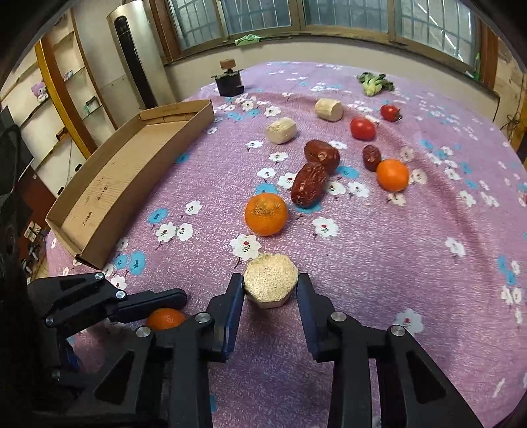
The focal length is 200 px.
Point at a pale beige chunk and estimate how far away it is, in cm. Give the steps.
Position in the image: (271, 284)
Opposite edges: (265, 309), (274, 254)
Size in the image = √((274 - 265)² + (309 - 254)²) = 56 px
Real size ≈ 3.4 cm
Distance from the camera = focal length × real size / size in the image = 200 × 3.4 / 56 = 12.1 cm
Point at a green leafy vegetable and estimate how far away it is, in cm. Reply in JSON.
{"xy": [374, 83], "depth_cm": 31.4}
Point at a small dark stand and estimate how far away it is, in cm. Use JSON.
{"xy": [229, 82], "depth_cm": 35.4}
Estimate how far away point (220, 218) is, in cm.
17.6
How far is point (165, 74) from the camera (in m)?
1.330
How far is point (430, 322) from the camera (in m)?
0.097
